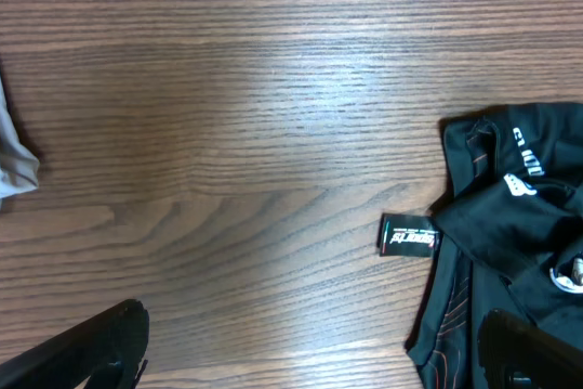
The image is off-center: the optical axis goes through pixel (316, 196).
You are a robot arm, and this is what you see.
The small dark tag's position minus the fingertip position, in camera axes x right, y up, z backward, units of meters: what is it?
[0.066, 0.007, -0.149]
